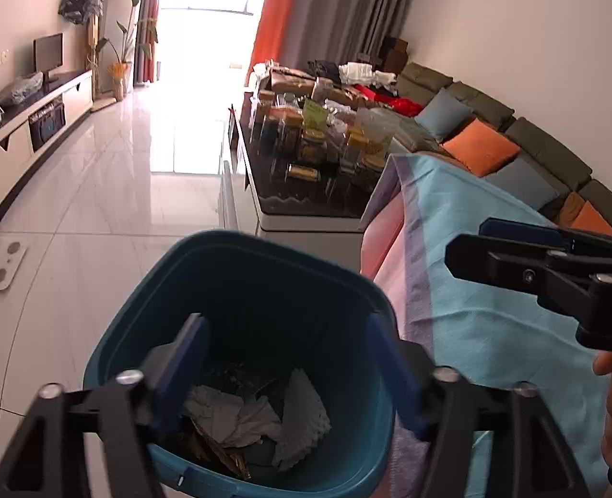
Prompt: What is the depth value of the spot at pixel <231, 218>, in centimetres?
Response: 137.5

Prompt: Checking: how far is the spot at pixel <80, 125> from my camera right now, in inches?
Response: 69.0

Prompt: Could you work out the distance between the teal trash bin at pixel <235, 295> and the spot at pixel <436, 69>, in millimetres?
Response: 3347

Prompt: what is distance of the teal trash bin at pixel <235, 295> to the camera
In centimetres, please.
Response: 26.7

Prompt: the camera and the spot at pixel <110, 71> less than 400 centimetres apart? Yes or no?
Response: yes

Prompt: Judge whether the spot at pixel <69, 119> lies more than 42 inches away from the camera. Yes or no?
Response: yes

